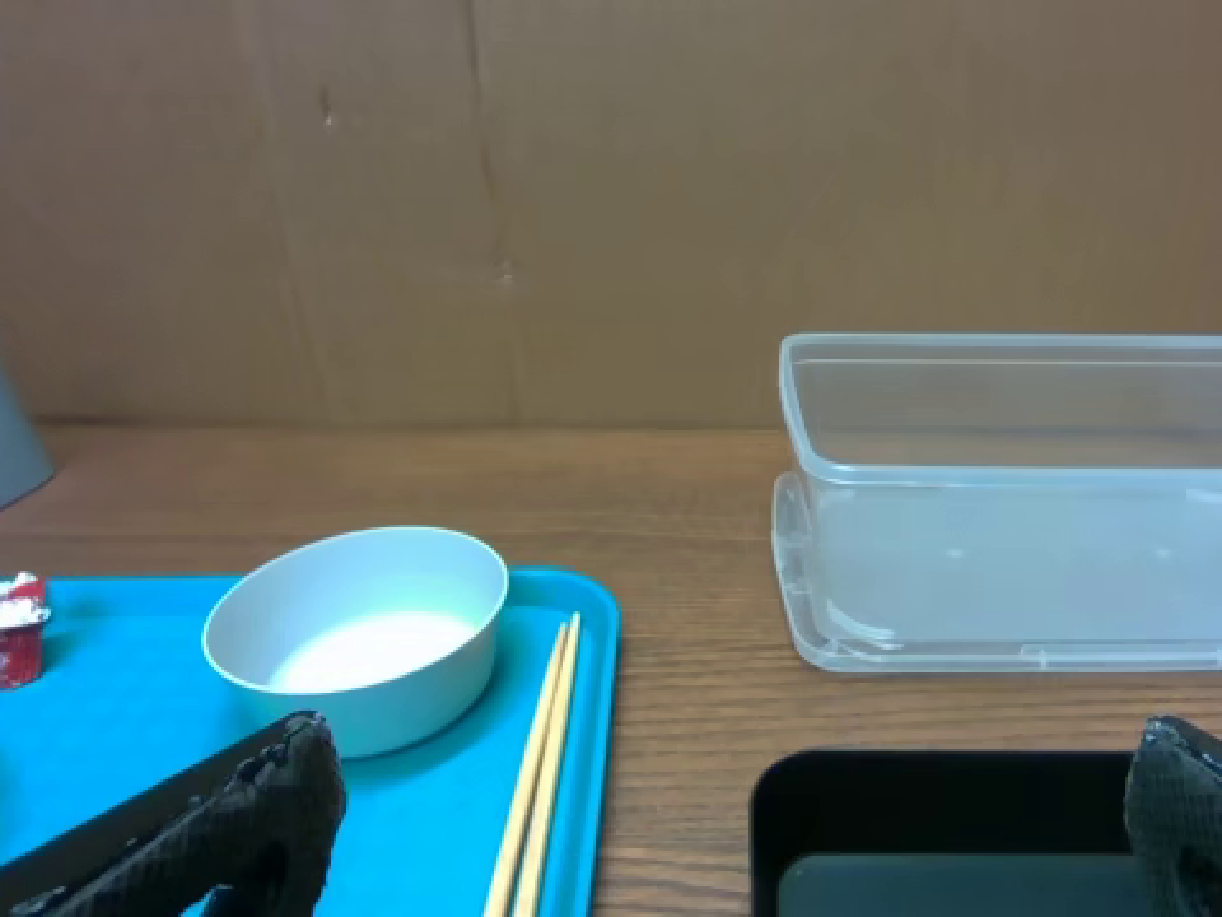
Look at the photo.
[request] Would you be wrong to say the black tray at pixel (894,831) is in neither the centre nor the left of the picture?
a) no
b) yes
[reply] a)
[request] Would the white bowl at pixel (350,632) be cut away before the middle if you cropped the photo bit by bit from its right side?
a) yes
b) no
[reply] b)
